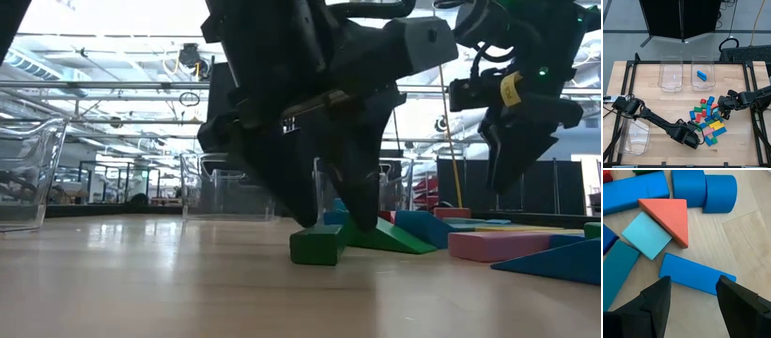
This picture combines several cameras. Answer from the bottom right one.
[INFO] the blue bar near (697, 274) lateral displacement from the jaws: right by 0.5 cm
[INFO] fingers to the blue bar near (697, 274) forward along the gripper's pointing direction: 3.4 cm
